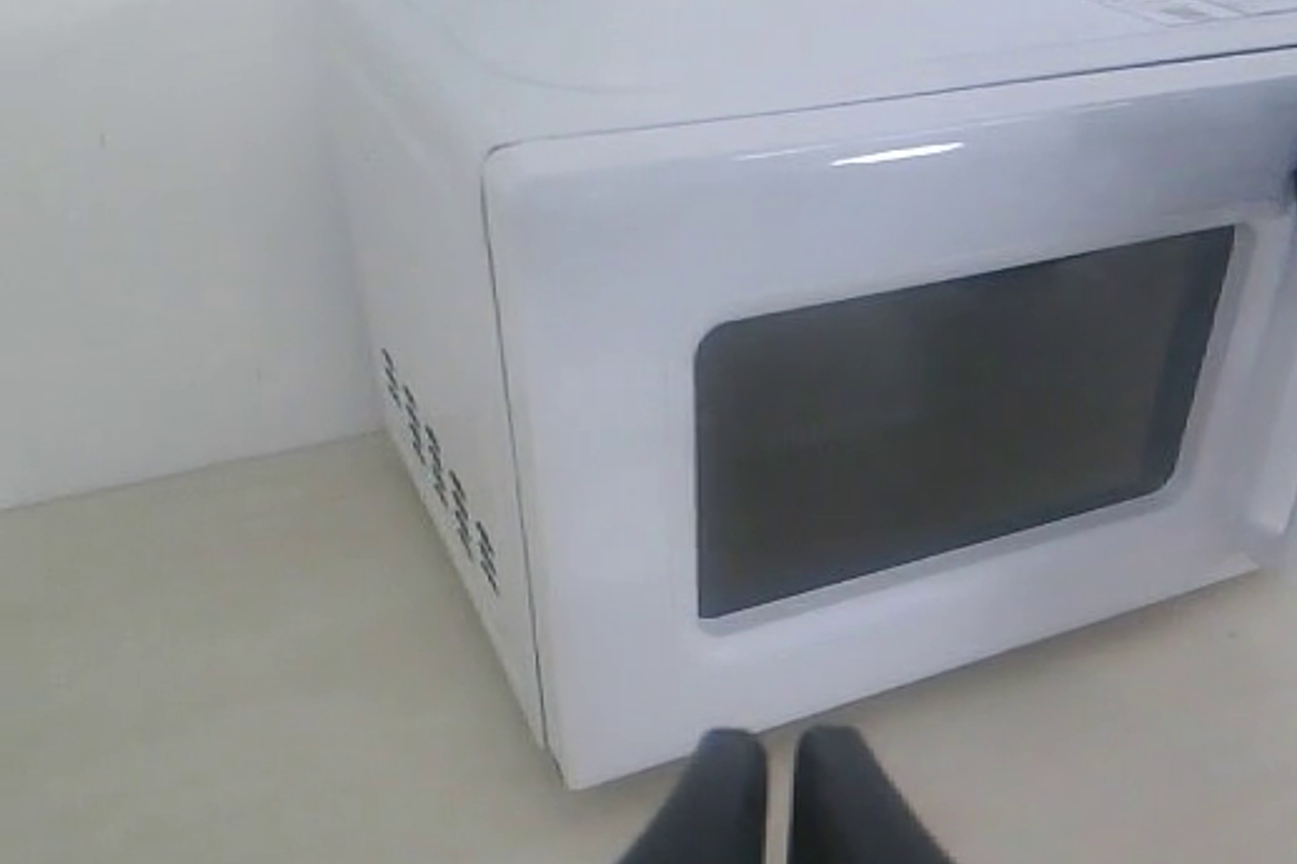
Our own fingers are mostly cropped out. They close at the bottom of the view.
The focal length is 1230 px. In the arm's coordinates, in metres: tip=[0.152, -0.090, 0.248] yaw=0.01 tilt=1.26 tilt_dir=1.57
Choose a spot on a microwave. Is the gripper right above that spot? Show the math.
Microwave: pixel (629, 364)
Spot straight below the gripper: below the picture
Offset right in the picture: about -0.048 m
Offset up in the picture: about 0.234 m
Picture right, in the arm's axes = (cos(yaw), sin(yaw)) = (cos(0.01), sin(0.01)) = (1.000, 0.010)
Picture up, in the arm's axes = (-sin(yaw), cos(yaw)) = (-0.010, 1.000)
Move = offset right * picture right + offset up * picture up = -0.048 * (1.000, 0.010) + 0.234 * (-0.010, 1.000) = (-0.050, 0.234) m
Goal = tip + move = (0.152, -0.090) + (-0.050, 0.234) = (0.102, 0.144) m
Distance to move = sqrt((-0.050)^2 + 0.234^2) = 0.239 m
Lined up (within 0.02 m)? 0.239 >= 0.02, so no
